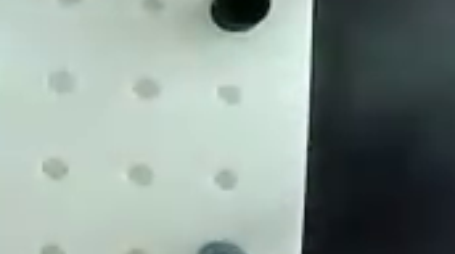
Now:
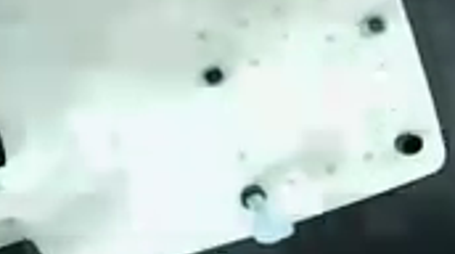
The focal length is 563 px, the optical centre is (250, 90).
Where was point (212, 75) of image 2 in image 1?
out of view
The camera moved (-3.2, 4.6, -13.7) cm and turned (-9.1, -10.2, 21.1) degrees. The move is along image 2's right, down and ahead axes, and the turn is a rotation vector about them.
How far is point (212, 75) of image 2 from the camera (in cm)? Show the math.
Match in image 1: out of view, so can't triangulate
Estimated depth ≈ 26.1 cm
